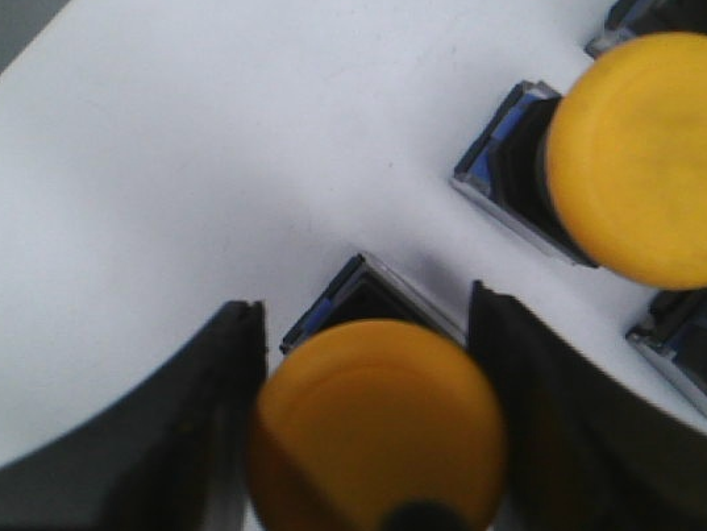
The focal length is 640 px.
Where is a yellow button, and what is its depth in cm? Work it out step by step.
Location: (665, 144)
Edge pixels: (664, 34), (664, 287)
Apparent span = 287 - 34 = 253 px
True span ≈ 3.8 cm
Depth = focal length × true span / apparent span = 640 × 3.8 / 253 = 9.6 cm
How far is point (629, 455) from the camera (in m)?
0.07
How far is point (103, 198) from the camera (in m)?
0.17
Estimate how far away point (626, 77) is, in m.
0.10
